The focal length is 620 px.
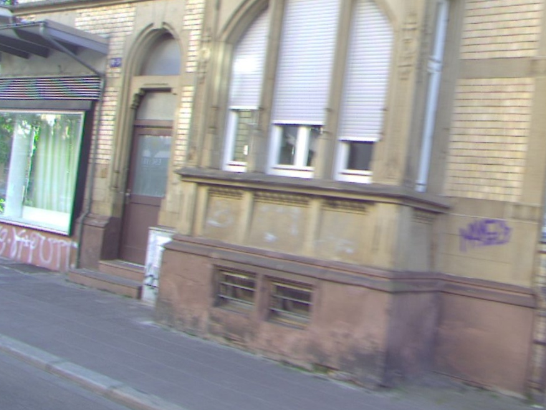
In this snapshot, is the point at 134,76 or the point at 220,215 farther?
the point at 134,76

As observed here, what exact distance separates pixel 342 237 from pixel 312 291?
611mm

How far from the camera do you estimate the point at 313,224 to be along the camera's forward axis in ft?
21.4

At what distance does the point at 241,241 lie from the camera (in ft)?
23.6

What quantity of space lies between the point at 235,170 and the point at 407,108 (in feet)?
8.64

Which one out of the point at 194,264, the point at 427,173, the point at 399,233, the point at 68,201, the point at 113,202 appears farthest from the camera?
the point at 68,201

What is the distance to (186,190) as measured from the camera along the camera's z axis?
7.76 m

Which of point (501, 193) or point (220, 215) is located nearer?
point (501, 193)

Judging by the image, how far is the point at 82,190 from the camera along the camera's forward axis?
11190 mm

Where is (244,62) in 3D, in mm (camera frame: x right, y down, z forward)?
(-313, -1650, 7722)

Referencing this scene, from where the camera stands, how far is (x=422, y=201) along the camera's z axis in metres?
5.91

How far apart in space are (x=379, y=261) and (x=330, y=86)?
1.90 meters

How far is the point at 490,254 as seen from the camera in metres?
6.09

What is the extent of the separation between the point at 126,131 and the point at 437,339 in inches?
261

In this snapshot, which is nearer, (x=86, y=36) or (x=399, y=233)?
(x=399, y=233)

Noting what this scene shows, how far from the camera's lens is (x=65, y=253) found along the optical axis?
11.3 metres

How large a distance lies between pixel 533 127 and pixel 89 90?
7840 mm

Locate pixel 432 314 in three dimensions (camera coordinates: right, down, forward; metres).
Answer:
(1.67, 1.11, 6.27)

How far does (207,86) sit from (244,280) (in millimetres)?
2301

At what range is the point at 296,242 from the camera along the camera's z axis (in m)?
6.65

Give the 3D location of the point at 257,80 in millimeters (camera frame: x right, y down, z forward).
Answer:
(-150, -1407, 7531)

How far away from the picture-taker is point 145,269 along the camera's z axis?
33.6ft

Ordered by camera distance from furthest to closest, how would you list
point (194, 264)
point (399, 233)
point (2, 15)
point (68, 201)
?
point (2, 15) > point (68, 201) > point (194, 264) > point (399, 233)
